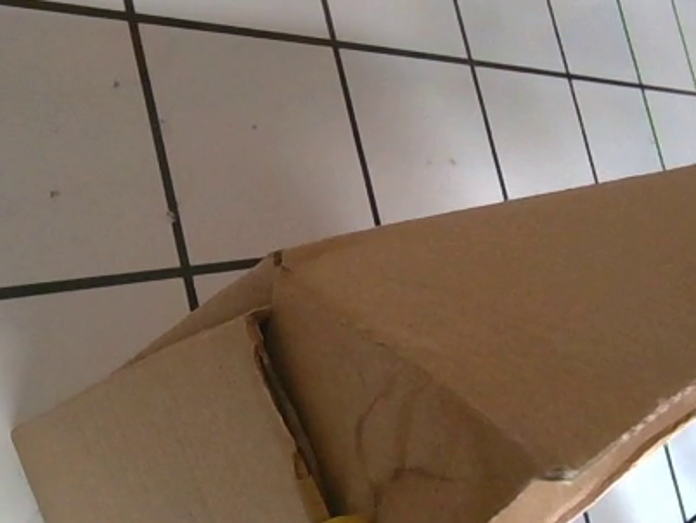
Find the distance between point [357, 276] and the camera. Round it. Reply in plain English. That's 4 inches.
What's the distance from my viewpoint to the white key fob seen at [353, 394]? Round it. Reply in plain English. I don't see any white key fob in this image.
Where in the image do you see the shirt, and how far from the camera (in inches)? This photo doesn't show any shirt.
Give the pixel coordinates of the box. [499, 319]
